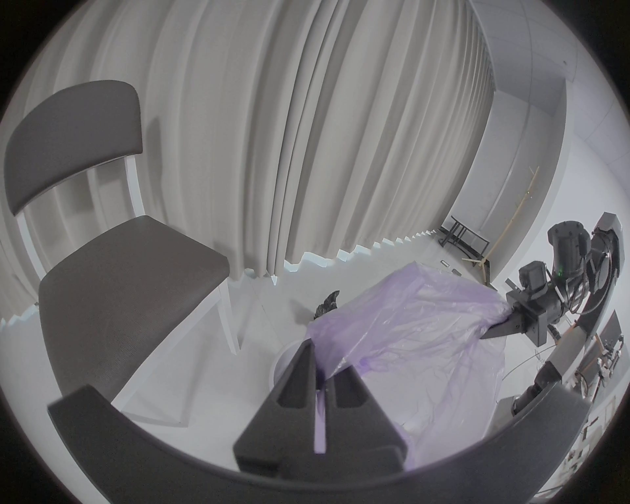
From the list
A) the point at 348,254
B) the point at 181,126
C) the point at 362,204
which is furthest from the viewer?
the point at 348,254

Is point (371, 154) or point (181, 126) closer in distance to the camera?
point (181, 126)

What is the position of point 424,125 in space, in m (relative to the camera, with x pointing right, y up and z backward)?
(0.770, 0.891, -0.881)

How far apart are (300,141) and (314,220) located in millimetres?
445

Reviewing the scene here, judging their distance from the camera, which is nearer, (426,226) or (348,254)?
(348,254)

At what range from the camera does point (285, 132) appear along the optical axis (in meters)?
0.500

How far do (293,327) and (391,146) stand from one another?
3.454 ft

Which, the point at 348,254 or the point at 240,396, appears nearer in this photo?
the point at 240,396

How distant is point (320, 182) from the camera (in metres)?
0.765

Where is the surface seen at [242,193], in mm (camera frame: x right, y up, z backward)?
(-275, 229, -601)

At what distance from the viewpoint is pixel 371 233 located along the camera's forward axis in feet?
4.195

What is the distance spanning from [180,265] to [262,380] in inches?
18.91

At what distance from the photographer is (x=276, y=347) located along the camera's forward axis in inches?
23.78

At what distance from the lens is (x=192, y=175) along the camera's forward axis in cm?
45.3

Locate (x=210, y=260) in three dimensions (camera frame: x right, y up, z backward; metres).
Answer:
(-0.194, -0.014, -0.289)

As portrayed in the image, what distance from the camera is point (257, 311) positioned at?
710 millimetres

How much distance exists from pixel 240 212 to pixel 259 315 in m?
0.440

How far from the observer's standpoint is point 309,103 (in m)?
0.458

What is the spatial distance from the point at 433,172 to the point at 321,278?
1.406 m

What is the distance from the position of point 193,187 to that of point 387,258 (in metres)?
1.386

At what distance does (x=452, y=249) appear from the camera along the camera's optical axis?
6.991 feet

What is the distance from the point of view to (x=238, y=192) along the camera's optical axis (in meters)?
0.551

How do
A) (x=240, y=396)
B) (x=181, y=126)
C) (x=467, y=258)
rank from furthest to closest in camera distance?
(x=467, y=258) > (x=240, y=396) > (x=181, y=126)
